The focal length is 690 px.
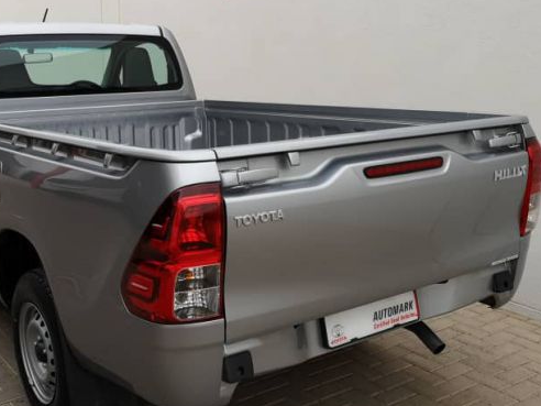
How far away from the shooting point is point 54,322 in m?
2.87

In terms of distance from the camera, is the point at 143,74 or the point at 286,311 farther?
the point at 143,74

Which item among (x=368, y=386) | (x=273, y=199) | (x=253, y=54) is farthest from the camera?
(x=253, y=54)

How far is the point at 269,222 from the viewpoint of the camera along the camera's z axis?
7.41 ft

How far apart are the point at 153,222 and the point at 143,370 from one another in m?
0.53

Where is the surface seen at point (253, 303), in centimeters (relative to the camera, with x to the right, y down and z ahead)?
(-6, 33, 232)

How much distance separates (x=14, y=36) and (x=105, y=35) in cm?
61

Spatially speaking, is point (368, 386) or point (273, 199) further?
point (368, 386)

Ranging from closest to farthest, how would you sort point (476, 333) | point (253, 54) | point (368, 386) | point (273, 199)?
point (273, 199) < point (368, 386) < point (476, 333) < point (253, 54)

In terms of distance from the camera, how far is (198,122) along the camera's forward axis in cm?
480

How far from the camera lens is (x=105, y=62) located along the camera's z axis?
4.60 metres

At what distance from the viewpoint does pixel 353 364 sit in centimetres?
393

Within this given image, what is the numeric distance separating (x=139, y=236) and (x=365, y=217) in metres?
0.83

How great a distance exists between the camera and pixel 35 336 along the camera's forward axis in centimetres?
322

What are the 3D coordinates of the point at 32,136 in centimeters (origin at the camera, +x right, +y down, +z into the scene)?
(-102, -28, 290)

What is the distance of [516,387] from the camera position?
12.3ft

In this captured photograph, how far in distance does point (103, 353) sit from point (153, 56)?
111 inches

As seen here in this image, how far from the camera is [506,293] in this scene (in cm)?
324

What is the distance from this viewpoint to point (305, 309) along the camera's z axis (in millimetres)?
2474

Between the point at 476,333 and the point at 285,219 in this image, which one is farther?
the point at 476,333

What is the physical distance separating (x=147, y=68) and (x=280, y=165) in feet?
8.98

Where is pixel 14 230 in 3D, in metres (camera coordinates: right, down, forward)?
(-1.16, 0.13, 3.08)

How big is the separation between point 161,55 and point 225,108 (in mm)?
645
